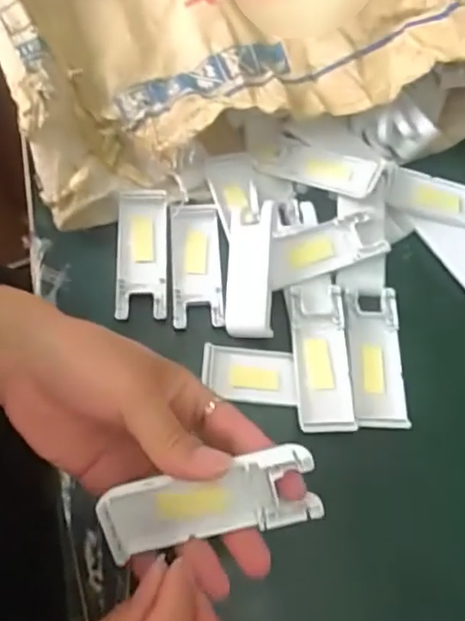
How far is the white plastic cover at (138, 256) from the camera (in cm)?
46.5
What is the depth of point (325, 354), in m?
0.419
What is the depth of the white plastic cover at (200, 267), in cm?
46.6
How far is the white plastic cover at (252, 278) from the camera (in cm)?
45.1
